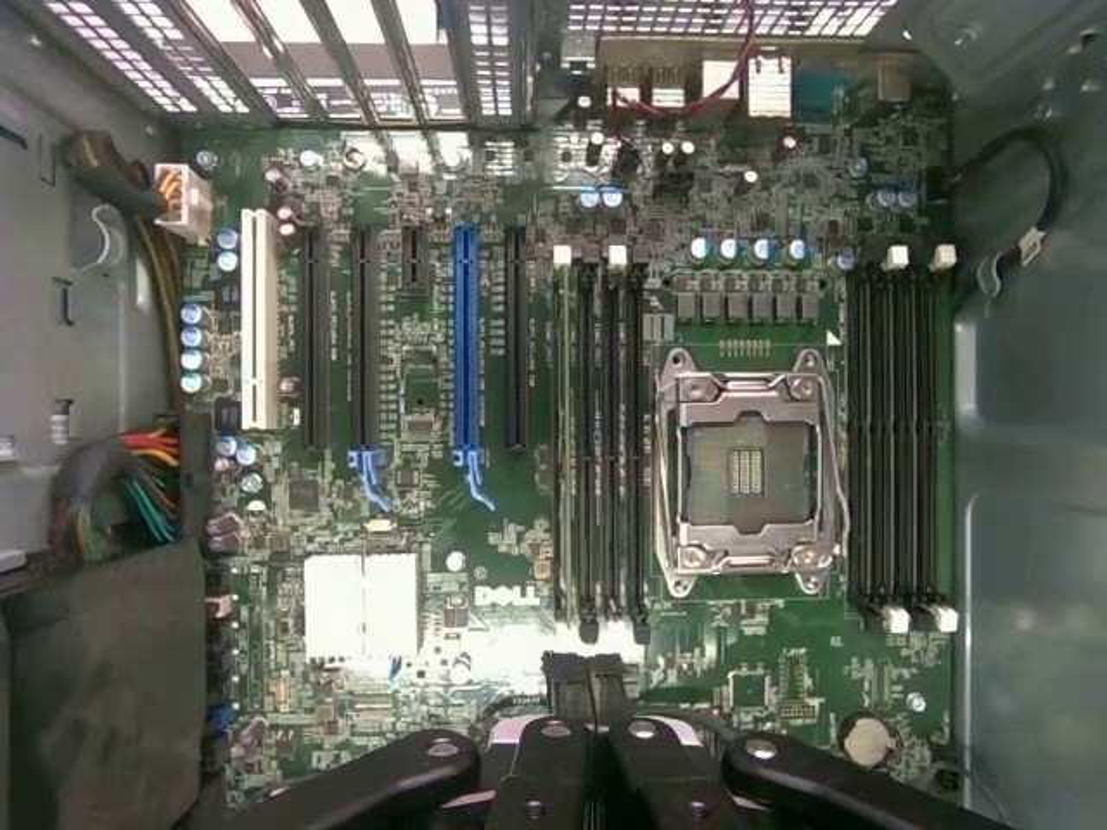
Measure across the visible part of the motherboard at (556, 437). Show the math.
Real size ≈ 30.6 cm
Edges: (217, 449), (949, 424)
Apparent size = sqrt((949 - 217)^2 + (449 - 424)^2) = 732 px
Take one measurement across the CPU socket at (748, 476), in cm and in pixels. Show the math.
Real size ≈ 8.3 cm
Edges: (746, 374), (751, 573)
Apparent size = sqrt((751 - 746)^2 + (573 - 374)^2) = 199 px
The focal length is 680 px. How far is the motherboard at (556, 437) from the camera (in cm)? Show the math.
Depth = focal length * real size / apparent size = 680 * 30.6 / 732 = 28.4 cm
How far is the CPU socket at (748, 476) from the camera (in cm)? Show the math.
Depth = focal length * real size / apparent size = 680 * 8.3 / 199 = 28.4 cm
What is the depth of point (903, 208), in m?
0.287
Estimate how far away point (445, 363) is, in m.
0.283
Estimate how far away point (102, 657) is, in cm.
19.6
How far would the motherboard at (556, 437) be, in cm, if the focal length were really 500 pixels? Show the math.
Depth = focal length * real size / apparent size = 500 * 30.6 / 732 = 20.9 cm
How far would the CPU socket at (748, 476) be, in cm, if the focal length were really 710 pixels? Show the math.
Depth = focal length * real size / apparent size = 710 * 8.3 / 199 = 29.6 cm
